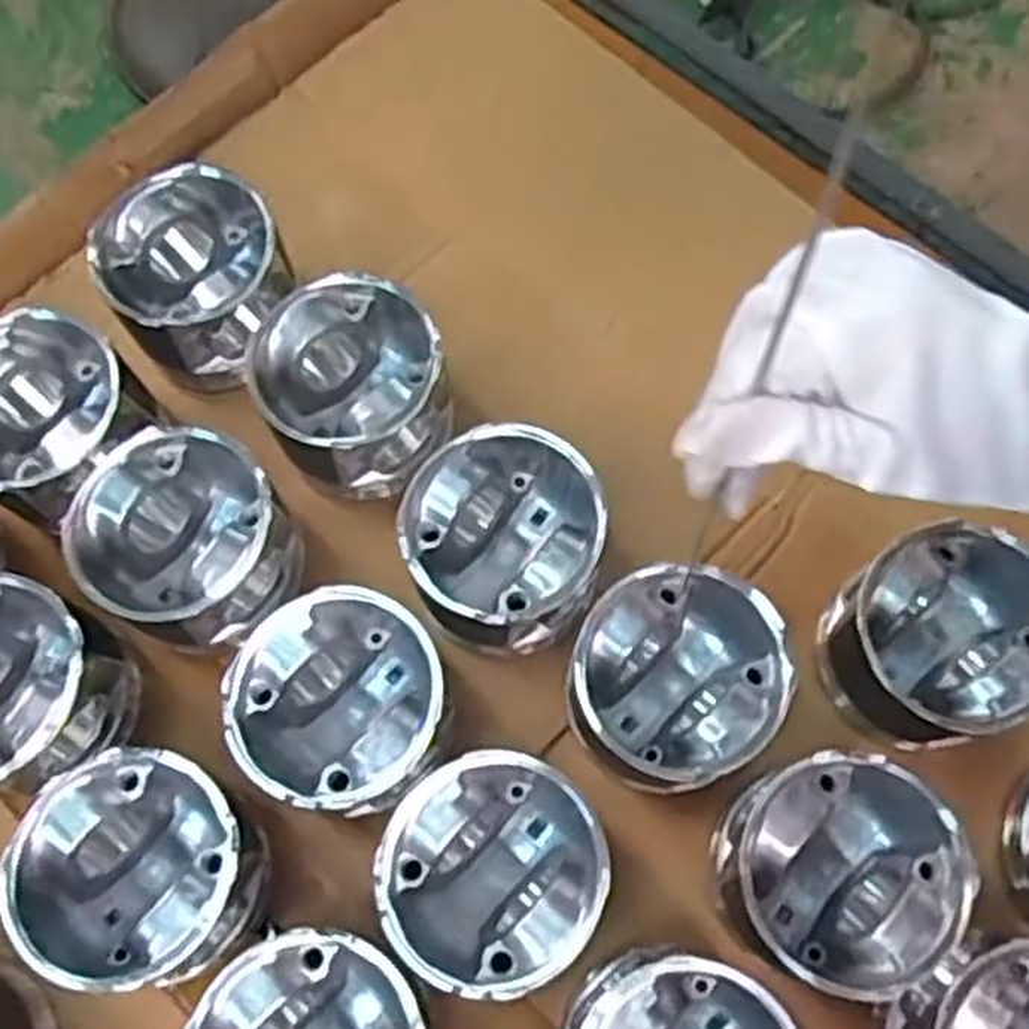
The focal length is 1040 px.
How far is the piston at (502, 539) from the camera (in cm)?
50.7
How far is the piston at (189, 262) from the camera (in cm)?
56.0
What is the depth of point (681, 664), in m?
0.447
